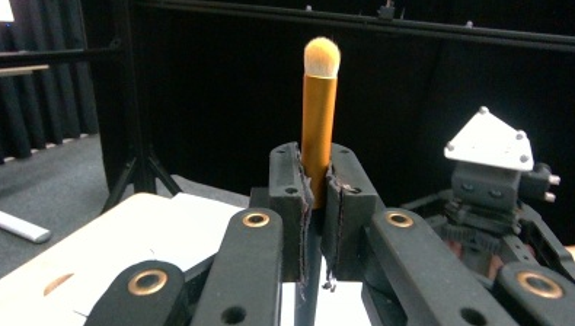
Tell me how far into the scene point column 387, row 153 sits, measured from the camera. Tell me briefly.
From the lens, point column 387, row 153 is about 1.251 meters away.
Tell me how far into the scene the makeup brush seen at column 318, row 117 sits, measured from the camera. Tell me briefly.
From the lens, the makeup brush seen at column 318, row 117 is about 0.087 meters away.
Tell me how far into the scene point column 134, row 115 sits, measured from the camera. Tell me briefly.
From the lens, point column 134, row 115 is about 1.395 meters away.
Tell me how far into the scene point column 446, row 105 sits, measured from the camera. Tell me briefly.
From the lens, point column 446, row 105 is about 1.112 meters away.
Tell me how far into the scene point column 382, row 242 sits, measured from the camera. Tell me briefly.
From the lens, point column 382, row 242 is about 0.069 meters away.
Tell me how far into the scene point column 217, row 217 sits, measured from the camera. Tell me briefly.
From the lens, point column 217, row 217 is about 0.565 meters away.
